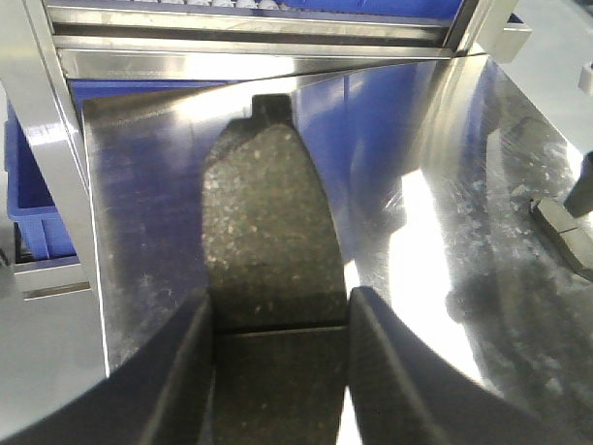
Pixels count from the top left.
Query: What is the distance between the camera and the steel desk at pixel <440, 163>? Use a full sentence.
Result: The z-distance from the camera to the steel desk at pixel <440, 163> is 59.6 centimetres.
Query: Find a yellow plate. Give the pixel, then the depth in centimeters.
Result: The camera can't see the yellow plate from here.
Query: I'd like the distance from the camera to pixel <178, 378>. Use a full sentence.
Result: The camera is separated from pixel <178, 378> by 8.1 centimetres.
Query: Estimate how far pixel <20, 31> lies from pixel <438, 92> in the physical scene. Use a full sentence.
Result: Measured point to point, pixel <438, 92> and pixel <20, 31> are 52.8 centimetres apart.
